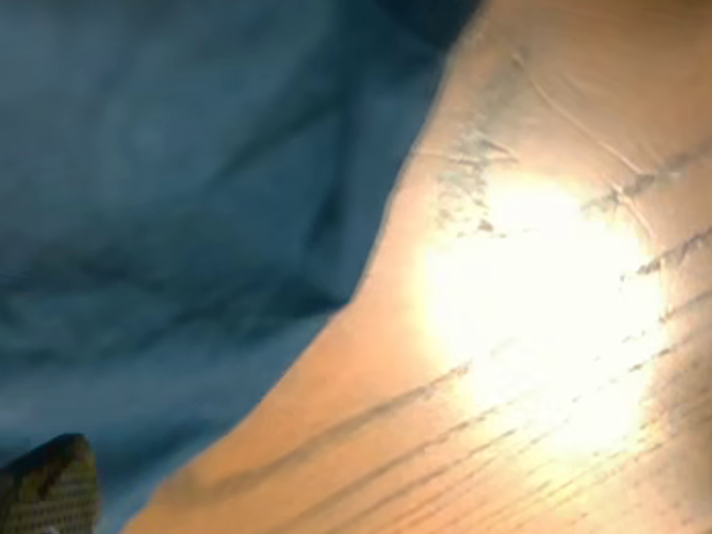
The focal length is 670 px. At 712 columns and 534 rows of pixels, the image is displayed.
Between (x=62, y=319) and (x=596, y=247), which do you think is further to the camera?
(x=62, y=319)

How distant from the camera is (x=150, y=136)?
18.0cm

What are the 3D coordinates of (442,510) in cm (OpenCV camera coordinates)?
(2.9, 8.1, 22.4)

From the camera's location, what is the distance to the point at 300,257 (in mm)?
189

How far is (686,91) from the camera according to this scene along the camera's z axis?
0.496 ft

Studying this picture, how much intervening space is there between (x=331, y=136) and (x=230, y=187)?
0.032 metres

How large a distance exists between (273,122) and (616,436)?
13.7cm

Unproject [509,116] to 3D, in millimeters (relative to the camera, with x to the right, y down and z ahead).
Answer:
(38, -37, 161)

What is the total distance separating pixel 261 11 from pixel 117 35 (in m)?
0.038

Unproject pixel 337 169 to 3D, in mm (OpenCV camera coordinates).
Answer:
(-4, -26, 175)

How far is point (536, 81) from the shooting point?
156 mm

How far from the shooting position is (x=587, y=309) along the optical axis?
0.182 m

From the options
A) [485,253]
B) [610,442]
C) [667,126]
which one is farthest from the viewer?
[610,442]

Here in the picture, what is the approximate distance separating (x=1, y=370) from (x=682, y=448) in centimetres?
21.7

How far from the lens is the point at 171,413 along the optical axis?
0.729ft

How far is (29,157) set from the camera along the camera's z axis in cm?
18.9

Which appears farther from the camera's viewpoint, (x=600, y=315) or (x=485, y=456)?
(x=485, y=456)

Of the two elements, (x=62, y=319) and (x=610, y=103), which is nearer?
(x=610, y=103)

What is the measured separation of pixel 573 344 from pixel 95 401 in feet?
0.501

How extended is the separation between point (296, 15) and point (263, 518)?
0.168 m

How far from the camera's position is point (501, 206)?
0.565 feet

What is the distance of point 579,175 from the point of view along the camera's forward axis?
0.542 ft

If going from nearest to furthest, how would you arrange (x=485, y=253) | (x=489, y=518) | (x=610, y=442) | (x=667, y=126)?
1. (x=667, y=126)
2. (x=485, y=253)
3. (x=610, y=442)
4. (x=489, y=518)
